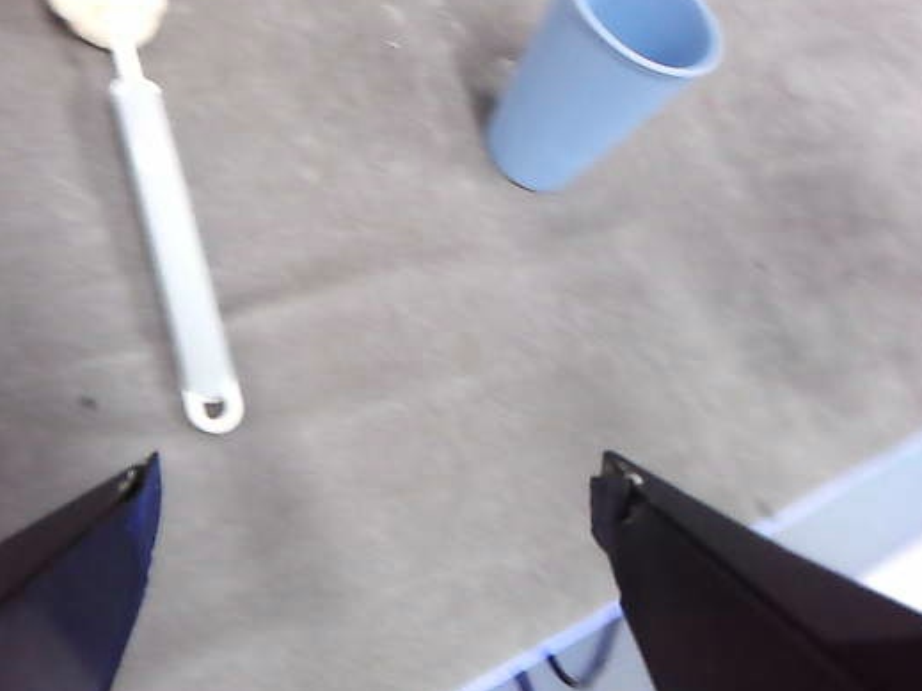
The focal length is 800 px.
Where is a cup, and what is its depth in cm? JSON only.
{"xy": [596, 68], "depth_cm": 35.3}
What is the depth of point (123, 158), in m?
0.364
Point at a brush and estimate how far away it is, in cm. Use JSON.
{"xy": [155, 158], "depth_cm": 34.5}
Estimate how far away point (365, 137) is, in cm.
42.5
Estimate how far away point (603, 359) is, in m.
0.410
